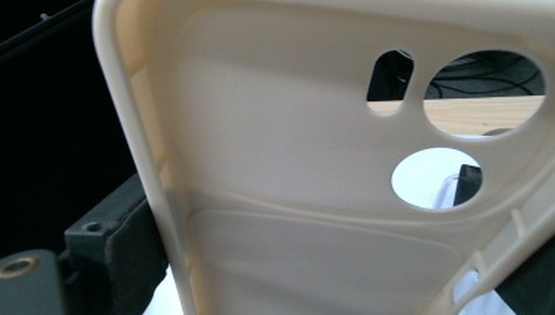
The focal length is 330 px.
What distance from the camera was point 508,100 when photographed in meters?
0.363

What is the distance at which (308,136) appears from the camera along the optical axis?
65 mm

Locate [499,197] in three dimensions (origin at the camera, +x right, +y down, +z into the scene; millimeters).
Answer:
(46, 8, 67)

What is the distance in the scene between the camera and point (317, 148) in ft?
0.215

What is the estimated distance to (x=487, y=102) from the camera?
37.5 centimetres

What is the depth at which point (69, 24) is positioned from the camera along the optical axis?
0.880m

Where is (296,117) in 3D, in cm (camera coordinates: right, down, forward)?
(0.4, -0.8, 6.3)

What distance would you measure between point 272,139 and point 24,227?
124.5 centimetres

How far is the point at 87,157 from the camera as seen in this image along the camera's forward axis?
3.366 ft

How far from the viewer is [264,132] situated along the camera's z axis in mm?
66

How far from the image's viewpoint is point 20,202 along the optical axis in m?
0.986

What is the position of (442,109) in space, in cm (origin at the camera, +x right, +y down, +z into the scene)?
(20.5, -6.0, 39.7)

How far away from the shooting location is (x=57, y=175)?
100.7 centimetres
